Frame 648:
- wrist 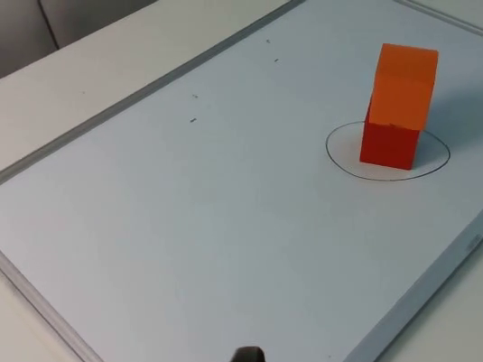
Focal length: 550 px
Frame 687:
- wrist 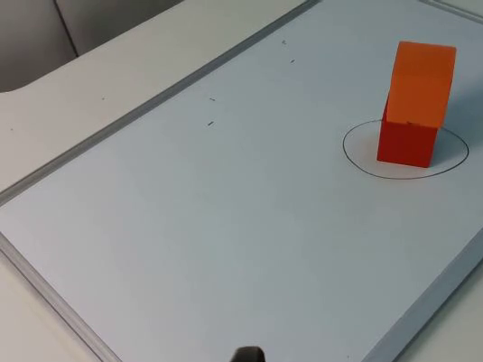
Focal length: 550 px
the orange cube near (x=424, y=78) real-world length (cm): 11.1
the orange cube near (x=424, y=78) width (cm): 5.2
